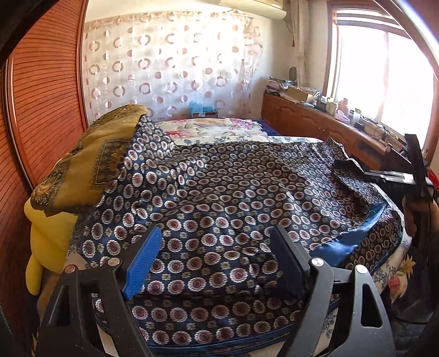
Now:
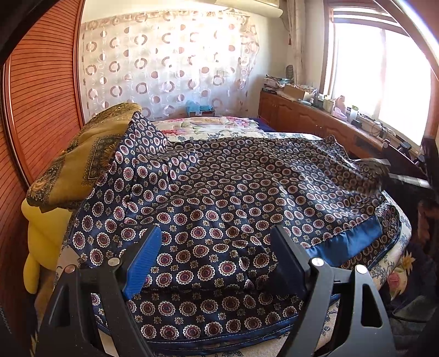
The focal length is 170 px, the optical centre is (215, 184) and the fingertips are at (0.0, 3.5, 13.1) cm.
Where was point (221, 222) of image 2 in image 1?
[230, 228]
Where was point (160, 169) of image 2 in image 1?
[169, 174]
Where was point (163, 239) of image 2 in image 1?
[174, 246]
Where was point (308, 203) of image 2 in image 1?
[314, 209]
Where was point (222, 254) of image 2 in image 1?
[233, 261]
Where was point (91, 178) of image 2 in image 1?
[99, 182]
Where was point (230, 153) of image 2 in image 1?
[236, 158]
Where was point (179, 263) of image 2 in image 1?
[190, 270]
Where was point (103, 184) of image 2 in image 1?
[112, 191]
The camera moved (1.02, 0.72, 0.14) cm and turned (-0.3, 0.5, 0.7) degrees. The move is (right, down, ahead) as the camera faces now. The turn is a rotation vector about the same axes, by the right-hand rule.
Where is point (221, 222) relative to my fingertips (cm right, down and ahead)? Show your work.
In image 1: (230, 228)
Lens distortion: small
Corrected for the turn = (230, 228) rotated by (0.3, -0.5, -0.7) degrees = (229, 227)
Disparity in x = 229 - 221 = 8 px, too small to triangulate
Depth by eye ~ 18.9 cm
Right of the camera = (x - centre x) * depth / focal length = (221 - 215) * 18.9 / 170 = 0.7 cm
Down from the camera = (y - centre y) * depth / focal length = (222 - 184) * 18.9 / 170 = 4.2 cm
Offset = (right, down, depth) - fingertips = (0.7, 4.2, 18.9) - (0.0, 3.5, 13.1) = (0.7, 0.7, 5.8) cm
Would the fingertips close on that exact spot? no
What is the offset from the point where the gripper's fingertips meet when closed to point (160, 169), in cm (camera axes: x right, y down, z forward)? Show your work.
In image 1: (169, 174)
Lens distortion: small
Corrected for the turn = (169, 174) rotated by (0.3, -0.5, -0.7) degrees = (167, 174)
Disparity in x = 167 - 160 = 7 px, too small to triangulate
Depth by eye ~ 22.9 cm
Right of the camera ~ -7.6 cm
Down from the camera ~ -2.1 cm
Offset = (right, down, depth) - fingertips = (-7.6, -2.1, 22.9) - (0.0, 3.5, 13.1) = (-7.6, -5.6, 9.8) cm
Would the fingertips close on that exact spot? no
